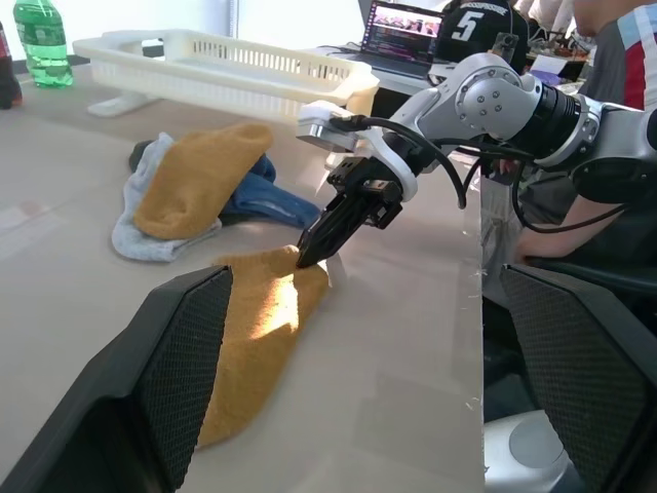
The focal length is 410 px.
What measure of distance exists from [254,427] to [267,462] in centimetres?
2.2

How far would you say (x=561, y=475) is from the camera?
0.366 m

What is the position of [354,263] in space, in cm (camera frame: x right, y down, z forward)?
(2.3, 1.3, 37.5)

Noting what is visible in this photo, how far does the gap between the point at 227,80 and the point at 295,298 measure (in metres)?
0.317

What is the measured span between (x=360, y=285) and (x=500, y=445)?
0.791 ft

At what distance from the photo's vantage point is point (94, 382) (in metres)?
0.059

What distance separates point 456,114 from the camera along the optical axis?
0.333 meters

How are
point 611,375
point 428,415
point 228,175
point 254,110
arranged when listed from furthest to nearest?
1. point 254,110
2. point 228,175
3. point 428,415
4. point 611,375

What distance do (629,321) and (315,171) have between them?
487mm

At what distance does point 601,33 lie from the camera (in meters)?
0.878

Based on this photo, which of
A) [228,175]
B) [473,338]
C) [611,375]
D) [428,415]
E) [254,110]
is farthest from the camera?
[254,110]

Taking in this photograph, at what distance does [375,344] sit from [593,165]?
234 millimetres

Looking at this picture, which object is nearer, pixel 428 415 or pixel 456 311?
pixel 428 415

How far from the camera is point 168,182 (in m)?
0.383

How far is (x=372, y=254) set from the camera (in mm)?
392

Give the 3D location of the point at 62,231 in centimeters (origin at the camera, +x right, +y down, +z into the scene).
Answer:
(-23.3, -1.6, 35.0)

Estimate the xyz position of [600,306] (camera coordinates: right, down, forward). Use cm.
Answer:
(4.8, 1.0, 7.1)

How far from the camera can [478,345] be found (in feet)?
1.013

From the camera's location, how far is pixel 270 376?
25.1 cm

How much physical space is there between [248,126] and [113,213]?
0.161 meters

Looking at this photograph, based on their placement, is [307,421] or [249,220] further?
[249,220]

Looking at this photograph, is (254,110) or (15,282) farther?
(254,110)

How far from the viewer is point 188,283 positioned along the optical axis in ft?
0.263
